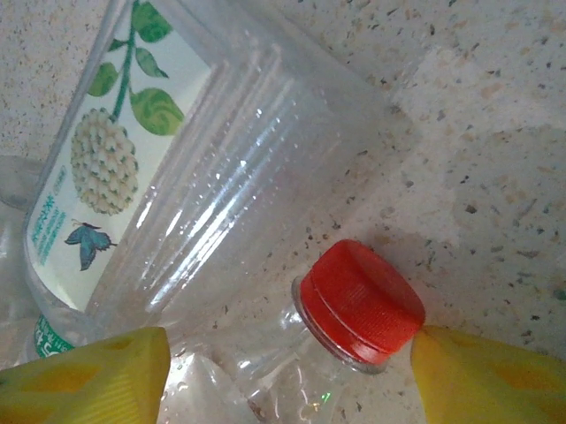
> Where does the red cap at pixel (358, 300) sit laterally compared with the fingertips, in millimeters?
right: 16
